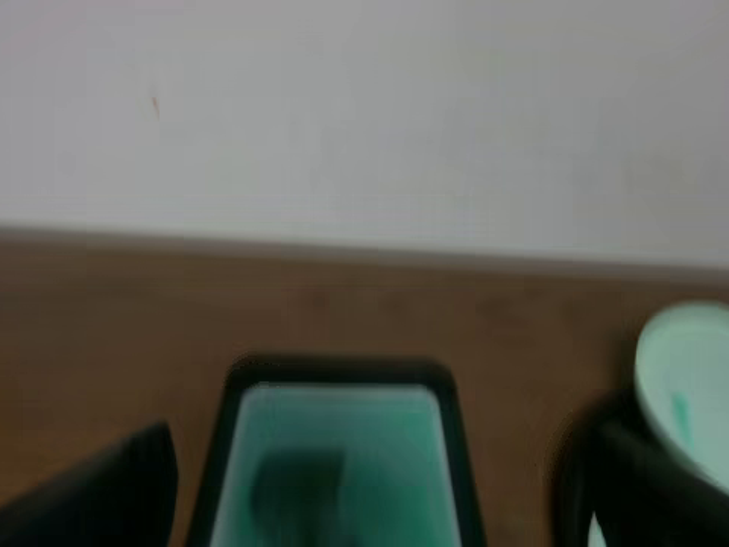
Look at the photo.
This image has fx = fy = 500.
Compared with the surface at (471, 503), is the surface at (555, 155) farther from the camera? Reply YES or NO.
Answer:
YES
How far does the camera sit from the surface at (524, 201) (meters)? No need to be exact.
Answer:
0.57 m
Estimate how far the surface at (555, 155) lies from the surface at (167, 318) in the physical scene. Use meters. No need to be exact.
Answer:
0.45 m
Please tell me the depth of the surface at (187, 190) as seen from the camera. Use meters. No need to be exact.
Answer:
0.56 m
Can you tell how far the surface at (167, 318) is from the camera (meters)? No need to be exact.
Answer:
0.51 m
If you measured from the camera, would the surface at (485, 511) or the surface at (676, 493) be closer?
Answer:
The surface at (676, 493)
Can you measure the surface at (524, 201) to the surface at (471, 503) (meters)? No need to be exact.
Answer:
0.34 m
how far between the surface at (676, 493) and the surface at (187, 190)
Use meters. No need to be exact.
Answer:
0.56 m
